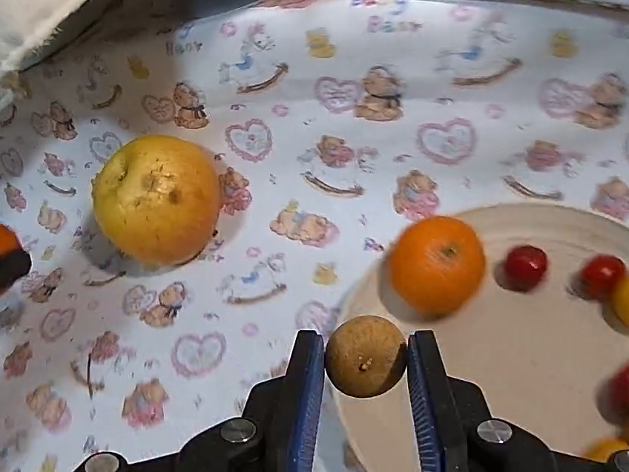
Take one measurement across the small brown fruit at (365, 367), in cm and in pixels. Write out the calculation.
Physical size ≈ 2.4 cm
Edges: (365, 315), (365, 397)
Size in the image = 397 - 315 = 82 px
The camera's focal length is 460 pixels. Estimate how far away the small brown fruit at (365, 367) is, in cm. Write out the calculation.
Depth = focal length × physical size / size in the image = 460 × 2.4 / 82 = 13.5 cm
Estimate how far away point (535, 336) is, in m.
0.219
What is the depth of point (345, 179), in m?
0.302
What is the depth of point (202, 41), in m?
0.250
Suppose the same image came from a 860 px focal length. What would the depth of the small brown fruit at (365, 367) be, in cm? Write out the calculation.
Depth = focal length × physical size / size in the image = 860 × 2.4 / 82 = 25.2 cm
